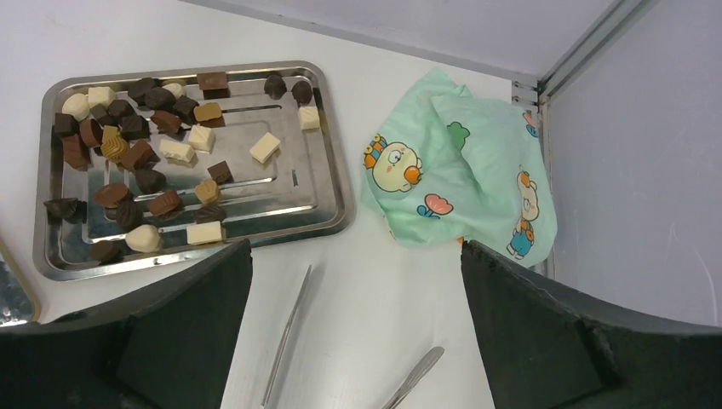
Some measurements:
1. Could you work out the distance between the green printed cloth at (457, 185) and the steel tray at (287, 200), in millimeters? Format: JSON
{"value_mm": 207}
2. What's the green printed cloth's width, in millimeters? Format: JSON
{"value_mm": 239}
